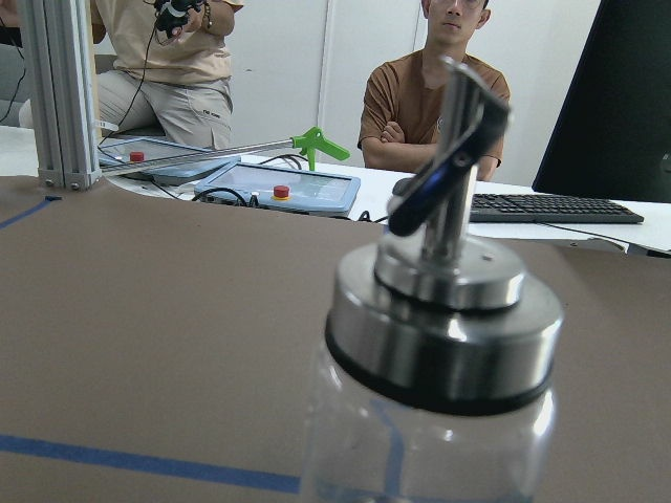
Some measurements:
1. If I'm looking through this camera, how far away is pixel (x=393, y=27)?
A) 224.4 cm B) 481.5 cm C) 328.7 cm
A
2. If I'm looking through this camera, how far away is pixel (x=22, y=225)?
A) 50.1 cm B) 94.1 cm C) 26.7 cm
A
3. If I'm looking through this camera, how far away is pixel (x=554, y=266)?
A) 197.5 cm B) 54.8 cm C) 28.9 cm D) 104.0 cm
B
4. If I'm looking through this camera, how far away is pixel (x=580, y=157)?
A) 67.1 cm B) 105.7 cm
A
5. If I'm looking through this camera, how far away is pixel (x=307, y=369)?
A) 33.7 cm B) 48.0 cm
A
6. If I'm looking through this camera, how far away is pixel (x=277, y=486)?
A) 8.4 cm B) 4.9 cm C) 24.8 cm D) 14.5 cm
C
